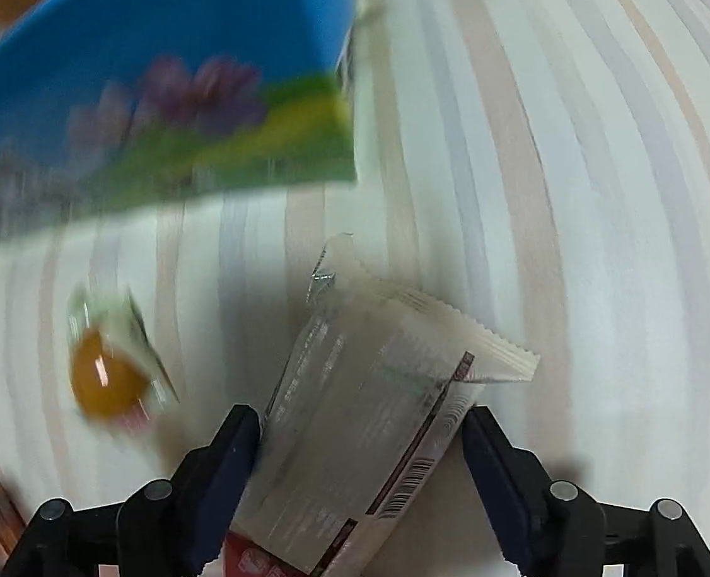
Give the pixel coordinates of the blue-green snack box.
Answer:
[173, 72]

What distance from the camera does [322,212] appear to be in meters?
0.145

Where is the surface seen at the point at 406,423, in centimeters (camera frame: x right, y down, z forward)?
(1.7, 4.4, 12.2)

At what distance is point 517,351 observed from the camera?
0.122 metres

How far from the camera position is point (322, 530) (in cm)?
12.0

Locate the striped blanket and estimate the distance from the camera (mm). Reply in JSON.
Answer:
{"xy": [615, 198], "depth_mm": 125}

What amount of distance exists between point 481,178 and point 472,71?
54mm

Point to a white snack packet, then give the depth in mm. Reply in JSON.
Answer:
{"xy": [362, 425], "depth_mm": 124}

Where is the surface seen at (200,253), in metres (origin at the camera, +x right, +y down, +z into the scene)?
(-0.064, -0.015, 0.151)

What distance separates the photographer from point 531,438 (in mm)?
116

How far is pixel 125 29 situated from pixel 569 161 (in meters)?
0.153

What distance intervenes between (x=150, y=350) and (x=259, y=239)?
0.065 metres

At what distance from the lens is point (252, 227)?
0.491ft

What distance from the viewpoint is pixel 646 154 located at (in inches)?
5.06

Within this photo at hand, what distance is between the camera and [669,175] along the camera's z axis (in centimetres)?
12.6

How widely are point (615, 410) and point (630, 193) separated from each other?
0.085 meters

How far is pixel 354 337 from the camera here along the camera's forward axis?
12.6cm
